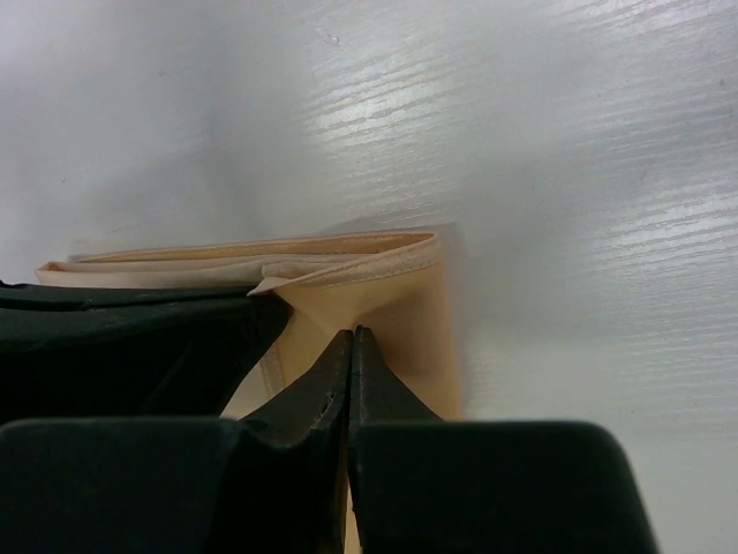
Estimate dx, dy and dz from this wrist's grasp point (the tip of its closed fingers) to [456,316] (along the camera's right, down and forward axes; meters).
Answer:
(0.034, -0.007, 0.007)

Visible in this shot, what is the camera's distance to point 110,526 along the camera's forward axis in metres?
0.030

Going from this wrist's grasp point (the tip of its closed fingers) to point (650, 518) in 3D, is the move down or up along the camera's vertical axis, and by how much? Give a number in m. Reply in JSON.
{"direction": "down", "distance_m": 0.069}

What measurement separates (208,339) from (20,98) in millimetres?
122

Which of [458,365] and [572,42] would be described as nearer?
[572,42]

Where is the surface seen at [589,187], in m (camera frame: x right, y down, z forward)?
(0.062, -0.026, 0.129)

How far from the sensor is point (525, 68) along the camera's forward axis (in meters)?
0.121

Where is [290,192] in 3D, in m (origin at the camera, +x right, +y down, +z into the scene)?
(-0.028, -0.030, 0.155)

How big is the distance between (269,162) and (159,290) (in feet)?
0.182

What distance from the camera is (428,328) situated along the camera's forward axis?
15.1cm

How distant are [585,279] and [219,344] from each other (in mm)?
116

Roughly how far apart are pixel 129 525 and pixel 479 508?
23 mm

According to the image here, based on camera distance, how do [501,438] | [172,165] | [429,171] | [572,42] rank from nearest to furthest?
[501,438] → [572,42] → [429,171] → [172,165]

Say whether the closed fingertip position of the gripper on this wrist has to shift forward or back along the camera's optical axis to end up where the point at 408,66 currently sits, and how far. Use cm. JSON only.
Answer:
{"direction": "back", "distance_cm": 2.0}

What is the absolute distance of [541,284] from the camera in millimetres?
144

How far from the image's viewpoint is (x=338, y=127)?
0.464 ft

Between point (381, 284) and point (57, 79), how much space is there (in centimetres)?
13.9

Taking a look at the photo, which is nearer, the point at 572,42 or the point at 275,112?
the point at 572,42

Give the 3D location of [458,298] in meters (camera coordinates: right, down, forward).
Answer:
(0.029, 0.006, 0.153)

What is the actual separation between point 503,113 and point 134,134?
127mm

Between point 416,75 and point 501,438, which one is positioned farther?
point 416,75

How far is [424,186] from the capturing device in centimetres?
14.2

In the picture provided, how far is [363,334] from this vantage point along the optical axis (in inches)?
5.40

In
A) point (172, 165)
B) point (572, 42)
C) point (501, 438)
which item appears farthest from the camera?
point (172, 165)

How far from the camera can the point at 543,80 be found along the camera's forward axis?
12.1cm

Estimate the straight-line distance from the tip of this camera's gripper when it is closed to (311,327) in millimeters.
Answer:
22

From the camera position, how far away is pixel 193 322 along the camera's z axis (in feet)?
0.449
